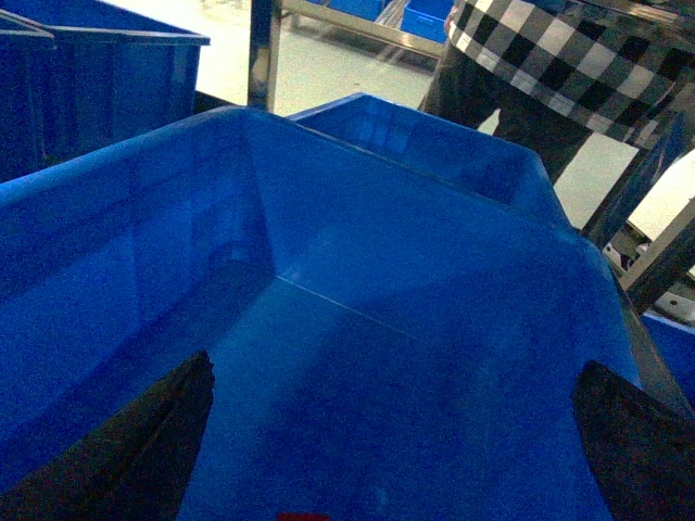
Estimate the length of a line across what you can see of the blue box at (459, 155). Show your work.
Actual size ~ 33.1 cm
Endpoints: (327, 104), (554, 192)
Apparent size = sqrt((554 - 327)**2 + (192 - 104)**2) = 243 px
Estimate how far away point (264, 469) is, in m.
0.303
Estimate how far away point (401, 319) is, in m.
0.436
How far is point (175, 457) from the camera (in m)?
0.080
